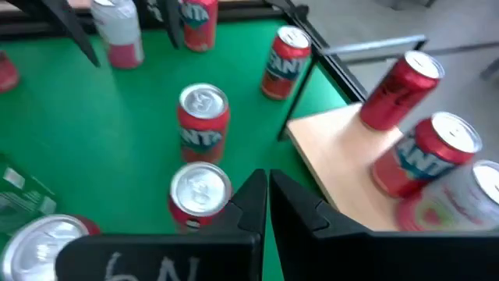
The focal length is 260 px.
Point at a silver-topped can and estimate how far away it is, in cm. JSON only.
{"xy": [199, 187], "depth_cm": 23.9}
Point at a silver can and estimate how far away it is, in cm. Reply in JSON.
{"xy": [454, 206], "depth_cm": 25.9}
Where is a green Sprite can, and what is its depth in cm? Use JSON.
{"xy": [28, 203], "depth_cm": 25.9}
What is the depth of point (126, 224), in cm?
32.1
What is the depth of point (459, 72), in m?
2.184
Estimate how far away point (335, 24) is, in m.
2.286
